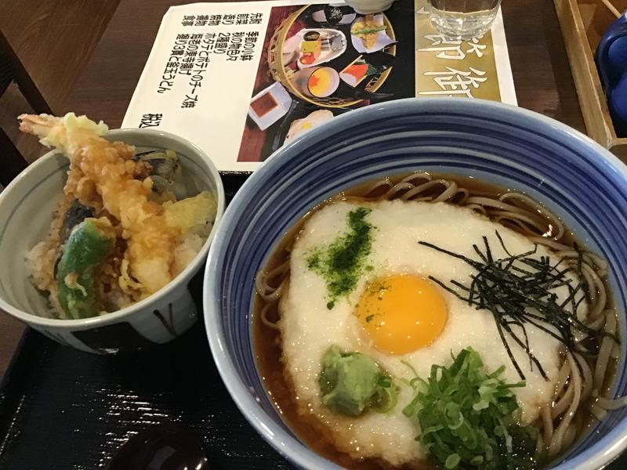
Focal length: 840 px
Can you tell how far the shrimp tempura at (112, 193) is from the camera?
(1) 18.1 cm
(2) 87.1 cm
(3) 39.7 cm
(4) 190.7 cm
(3) 39.7 cm

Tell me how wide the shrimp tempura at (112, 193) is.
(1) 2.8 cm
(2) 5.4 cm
(1) 2.8 cm

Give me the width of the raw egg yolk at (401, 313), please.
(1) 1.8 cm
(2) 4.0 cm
(2) 4.0 cm

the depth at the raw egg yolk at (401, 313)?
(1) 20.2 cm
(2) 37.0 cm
(2) 37.0 cm

